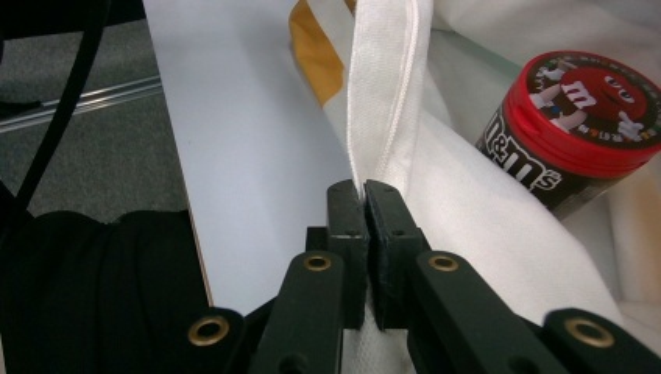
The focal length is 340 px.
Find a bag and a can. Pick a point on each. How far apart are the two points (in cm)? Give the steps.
Bag: at (409, 81), depth ≈ 13.3 cm
Can: at (569, 136), depth ≈ 13.6 cm
Gap across the image ≈ 6.9 cm
Depth gap = 13.6 - 13.3 = 0.3 cm
Straight-line distance = √(gap across the image² + depth gap²) = √(6.9² + 0.3²) = 6.9 cm
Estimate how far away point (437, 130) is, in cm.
16.8
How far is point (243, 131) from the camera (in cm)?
22.9
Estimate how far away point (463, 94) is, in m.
0.247
